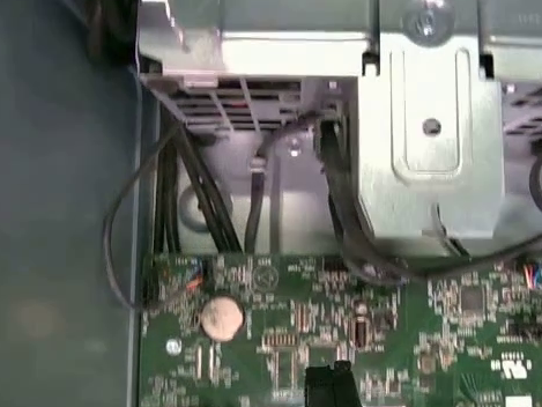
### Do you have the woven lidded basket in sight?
No

### Point to any case wall.
(30, 205)

